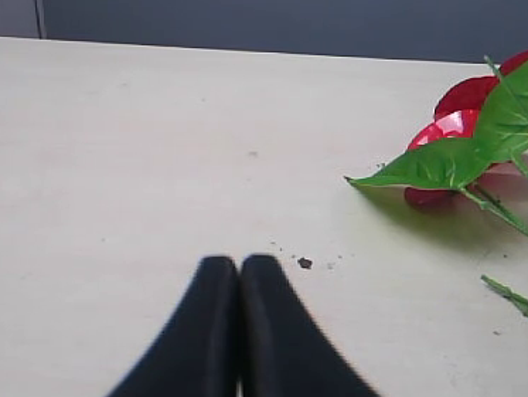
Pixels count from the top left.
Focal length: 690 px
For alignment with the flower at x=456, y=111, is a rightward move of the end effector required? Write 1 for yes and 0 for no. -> 1
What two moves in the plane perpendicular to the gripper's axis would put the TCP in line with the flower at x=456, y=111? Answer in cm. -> 15.3 right, 8.8 down
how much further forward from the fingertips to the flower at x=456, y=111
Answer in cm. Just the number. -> 34.9
